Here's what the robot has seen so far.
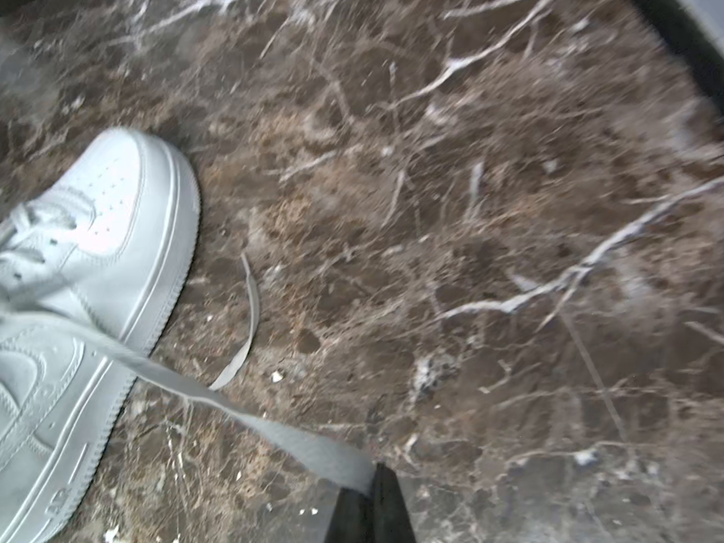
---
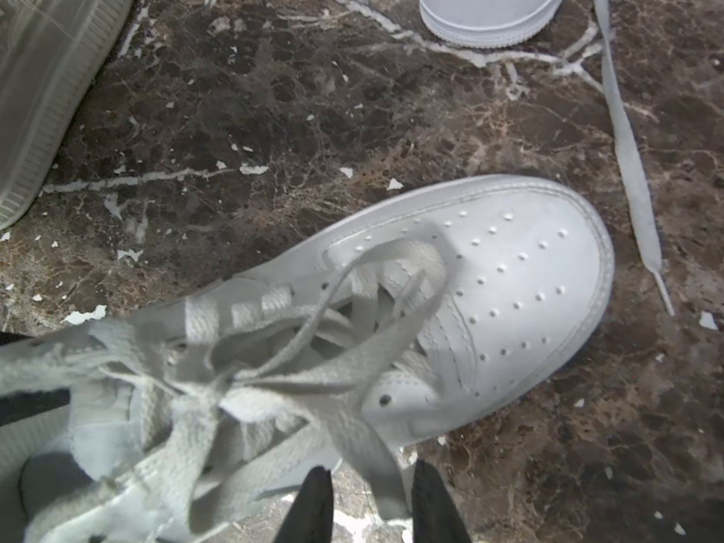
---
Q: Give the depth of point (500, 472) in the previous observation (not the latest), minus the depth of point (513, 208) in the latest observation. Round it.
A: 7 cm
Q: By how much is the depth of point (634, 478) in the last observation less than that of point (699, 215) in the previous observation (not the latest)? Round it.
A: 6 cm
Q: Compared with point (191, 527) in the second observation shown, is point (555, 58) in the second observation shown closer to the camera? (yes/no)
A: No
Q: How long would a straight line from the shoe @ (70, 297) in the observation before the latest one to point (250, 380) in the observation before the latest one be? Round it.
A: Approx. 12 cm
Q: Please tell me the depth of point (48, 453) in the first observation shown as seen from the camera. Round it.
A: Approx. 22 cm
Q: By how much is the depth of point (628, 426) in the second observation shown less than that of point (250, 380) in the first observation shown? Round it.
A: 10 cm
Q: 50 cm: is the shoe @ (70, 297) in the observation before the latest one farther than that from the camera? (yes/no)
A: No
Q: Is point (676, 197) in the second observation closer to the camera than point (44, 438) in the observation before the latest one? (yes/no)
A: Yes
